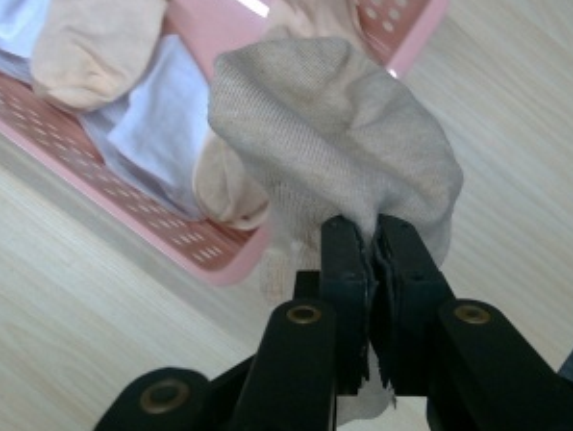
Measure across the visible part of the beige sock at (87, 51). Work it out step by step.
Real size ≈ 7.9 cm
Edges: (33, 51), (152, 51)
Size in the image = 152 - 33 = 119 px
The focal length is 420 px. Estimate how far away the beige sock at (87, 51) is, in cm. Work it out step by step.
Depth = focal length · real size / size in the image = 420 · 7.9 / 119 = 27.9 cm
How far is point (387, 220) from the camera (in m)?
0.115
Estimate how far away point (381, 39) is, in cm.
30.2
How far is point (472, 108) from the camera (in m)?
0.315
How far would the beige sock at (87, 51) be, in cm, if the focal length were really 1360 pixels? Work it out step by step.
Depth = focal length · real size / size in the image = 1360 · 7.9 / 119 = 90.3 cm
